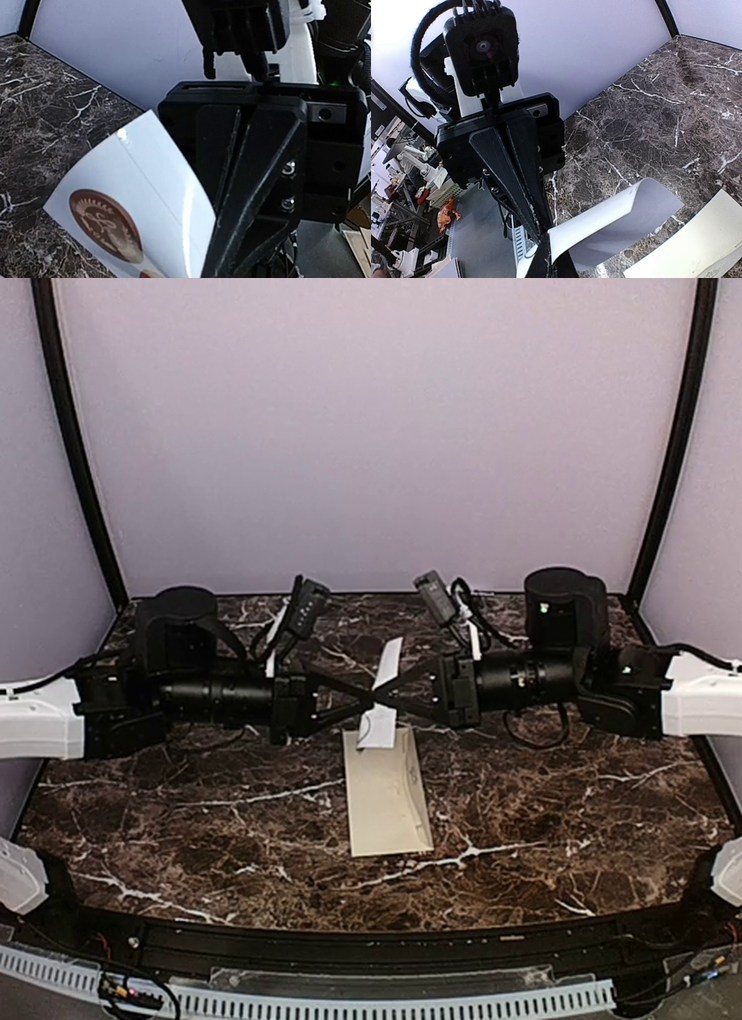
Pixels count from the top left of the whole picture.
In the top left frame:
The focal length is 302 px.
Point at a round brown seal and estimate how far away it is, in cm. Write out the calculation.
Position in the image: (105, 225)
Endpoints: (74, 191), (143, 259)
Span in the image = √((143 - 74)² + (259 - 191)²) = 97 px
Actual span ≈ 2.9 cm
Depth = focal length · actual span / span in the image = 302 · 2.9 / 97 = 9.0 cm
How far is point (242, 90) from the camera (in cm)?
14.0
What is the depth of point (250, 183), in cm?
10.5
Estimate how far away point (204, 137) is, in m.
0.122
